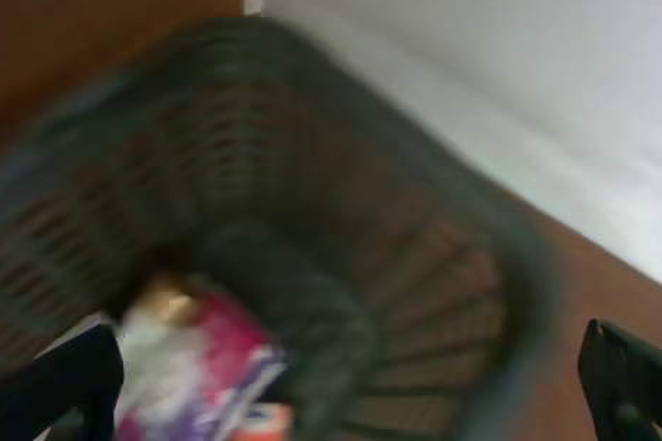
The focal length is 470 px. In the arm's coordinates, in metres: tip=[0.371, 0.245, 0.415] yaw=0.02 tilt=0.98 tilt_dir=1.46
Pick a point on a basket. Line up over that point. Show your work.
Basket: pixel (229, 155)
Spot straight below the gripper: (270, 422)
Error right in the picture ≈ -0.061 m
Error up in the picture ≈ 0.209 m
Picture right, in the arm's axes = (cos(yaw), sin(yaw)) = (cos(0.02), sin(0.02)) = (1.000, 0.020)
Picture up, in the arm's axes = (-sin(yaw), cos(yaw)) = (-0.020, 1.000)
Move = error right * picture right + error up * picture up = -0.061 * (1.000, 0.020) + 0.209 * (-0.020, 1.000) = (-0.065, 0.208) m
New position = tip + move = (0.371, 0.245) + (-0.065, 0.208) = (0.306, 0.453) m
Distance to move = sqrt((-0.065)^2 + 0.208^2) = 0.218 m
Lined up already (within 0.02 m)? 0.218 >= 0.02, so no
